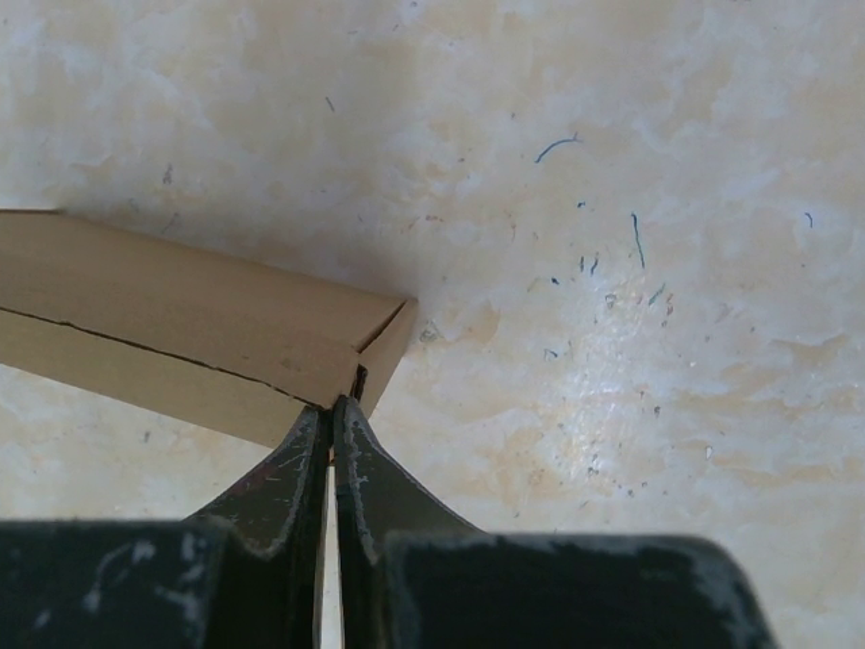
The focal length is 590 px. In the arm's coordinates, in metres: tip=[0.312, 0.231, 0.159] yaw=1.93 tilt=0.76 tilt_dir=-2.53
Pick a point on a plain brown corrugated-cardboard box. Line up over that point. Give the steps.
Plain brown corrugated-cardboard box: pixel (218, 338)
Going straight down, the gripper lands at: (392, 343)
Gap right in the picture ~ -0.033 m
Gap up in the picture ~ 0.015 m
Picture right, in the arm's axes = (cos(yaw), sin(yaw)) = (cos(1.93), sin(1.93)) = (-0.352, 0.936)
Picture up, in the arm's axes = (-sin(yaw), cos(yaw)) = (-0.936, -0.352)
Move = gap right * picture right + gap up * picture up = -0.033 * (-0.352, 0.936) + 0.015 * (-0.936, -0.352) = (-0.002, -0.036) m
Goal = tip + move = (0.312, 0.231) + (-0.002, -0.036) = (0.310, 0.195) m
Distance to move = sqrt((-0.002)**2 + (-0.036)**2) = 0.036 m
Already lined up (within 0.02 m)? 0.036 >= 0.02, so no
